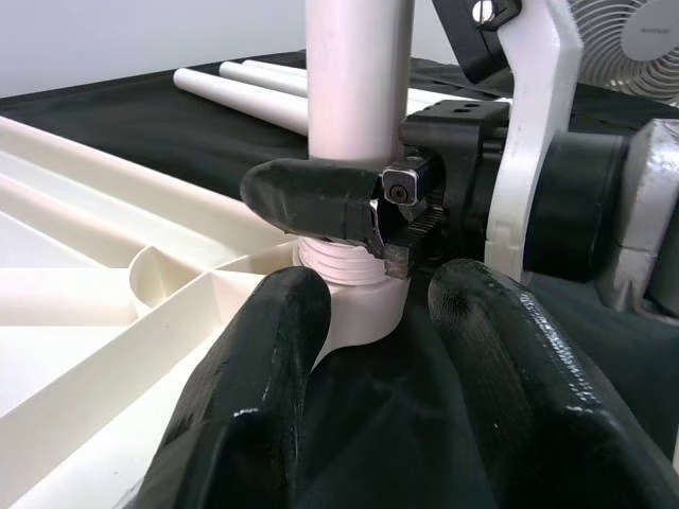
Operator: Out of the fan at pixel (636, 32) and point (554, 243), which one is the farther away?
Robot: Looking at the fan at pixel (636, 32) and point (554, 243), the one further back is the fan at pixel (636, 32).
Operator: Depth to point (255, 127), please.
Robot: Point (255, 127) sits 41.6 centimeters from the camera.
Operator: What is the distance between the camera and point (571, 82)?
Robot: From the viewpoint of this photo, point (571, 82) is 11.0 centimeters away.
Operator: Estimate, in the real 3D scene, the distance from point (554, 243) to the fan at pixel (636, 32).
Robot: The real-world distance between point (554, 243) and the fan at pixel (636, 32) is approximately 62.5 centimeters.
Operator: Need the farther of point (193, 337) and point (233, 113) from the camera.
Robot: Seen from the camera, of point (193, 337) and point (233, 113) the further one is point (233, 113).
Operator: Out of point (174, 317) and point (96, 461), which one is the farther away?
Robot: As for point (174, 317) and point (96, 461), the farther away is point (174, 317).
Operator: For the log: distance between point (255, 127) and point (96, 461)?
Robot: A string stretched from point (255, 127) to point (96, 461) would measure 33.5 centimeters.
